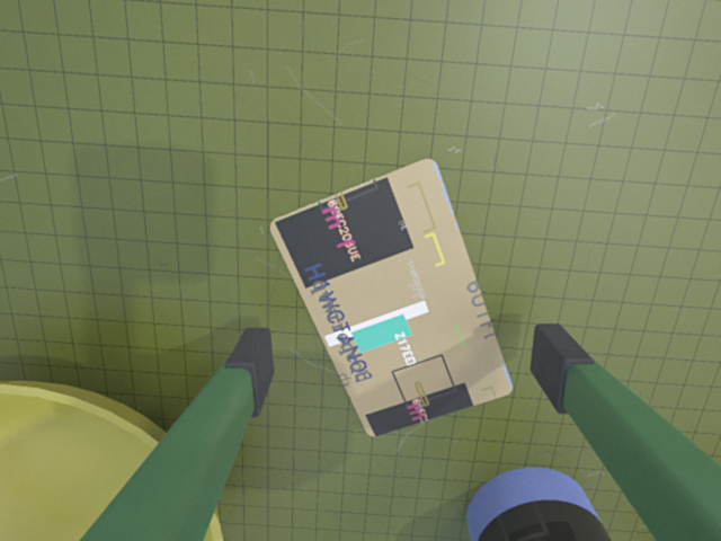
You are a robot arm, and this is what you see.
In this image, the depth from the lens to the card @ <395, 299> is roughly 147 mm.
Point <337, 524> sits 179 mm from the camera.
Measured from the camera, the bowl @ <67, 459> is 166 mm away.
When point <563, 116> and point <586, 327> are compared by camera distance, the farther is point <586, 327>.
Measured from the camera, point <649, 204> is 136 mm away.
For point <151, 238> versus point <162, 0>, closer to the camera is point <162, 0>.
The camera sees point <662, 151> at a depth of 131 mm.
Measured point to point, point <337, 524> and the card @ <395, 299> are 99 mm apart.
